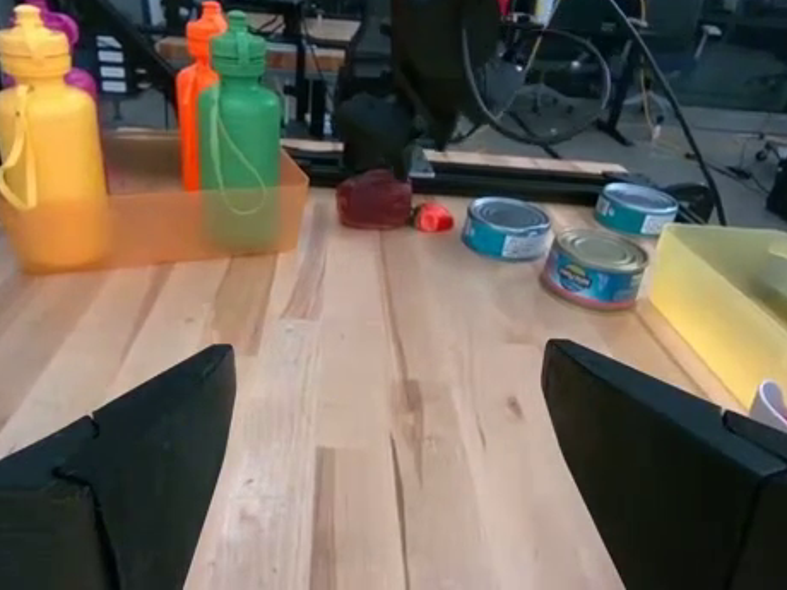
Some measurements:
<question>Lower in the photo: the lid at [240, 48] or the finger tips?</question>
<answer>The finger tips are lower in the photo.</answer>
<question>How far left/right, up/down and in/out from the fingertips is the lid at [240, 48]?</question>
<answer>The move is 101 mm to the left, 72 mm up and 393 mm forward.</answer>
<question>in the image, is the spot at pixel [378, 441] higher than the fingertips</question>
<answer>No.</answer>
